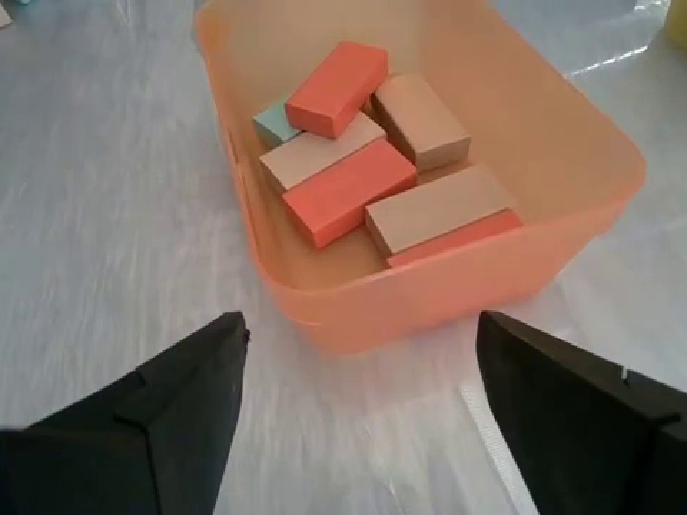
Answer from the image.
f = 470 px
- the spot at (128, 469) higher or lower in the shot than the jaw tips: lower
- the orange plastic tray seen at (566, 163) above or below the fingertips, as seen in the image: above
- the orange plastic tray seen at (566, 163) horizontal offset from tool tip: right 84 mm
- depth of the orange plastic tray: 173 mm
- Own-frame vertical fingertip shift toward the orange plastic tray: up
